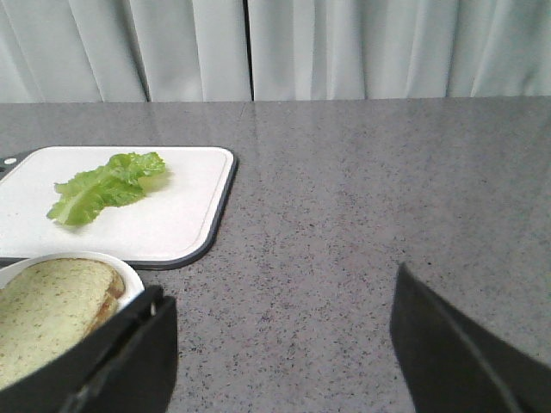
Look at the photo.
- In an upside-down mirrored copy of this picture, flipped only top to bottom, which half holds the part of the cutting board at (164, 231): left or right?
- Left
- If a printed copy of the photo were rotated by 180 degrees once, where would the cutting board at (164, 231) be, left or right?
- Right
